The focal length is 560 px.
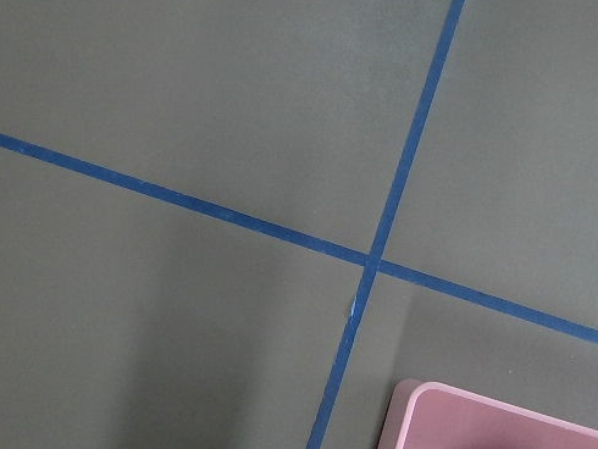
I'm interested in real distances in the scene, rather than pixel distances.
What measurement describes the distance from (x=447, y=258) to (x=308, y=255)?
10.9 centimetres

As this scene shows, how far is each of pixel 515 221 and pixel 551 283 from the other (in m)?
0.056

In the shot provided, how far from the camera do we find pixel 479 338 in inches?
16.77

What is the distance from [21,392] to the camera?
42.0 cm

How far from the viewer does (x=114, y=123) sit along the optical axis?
45.4 centimetres

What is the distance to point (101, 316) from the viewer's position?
0.430 metres

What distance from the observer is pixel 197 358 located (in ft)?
1.395

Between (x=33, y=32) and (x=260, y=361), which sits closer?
(x=260, y=361)

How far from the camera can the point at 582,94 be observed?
1.491ft

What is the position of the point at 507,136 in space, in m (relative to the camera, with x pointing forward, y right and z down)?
(0.450, 0.167, -0.071)

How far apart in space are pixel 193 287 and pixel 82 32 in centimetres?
22.4

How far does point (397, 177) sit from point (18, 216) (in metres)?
0.294

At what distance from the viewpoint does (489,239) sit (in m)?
0.437

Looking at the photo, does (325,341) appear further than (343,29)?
No

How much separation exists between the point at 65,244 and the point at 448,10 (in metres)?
0.358

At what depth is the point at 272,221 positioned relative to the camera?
0.441m

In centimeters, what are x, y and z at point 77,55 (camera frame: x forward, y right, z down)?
(46.3, -17.6, -13.4)

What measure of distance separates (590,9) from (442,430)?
36.4 cm

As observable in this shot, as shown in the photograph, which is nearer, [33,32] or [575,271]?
[575,271]

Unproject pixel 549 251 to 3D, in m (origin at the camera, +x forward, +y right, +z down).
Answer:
(0.435, 0.197, 0.022)

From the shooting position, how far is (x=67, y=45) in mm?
464
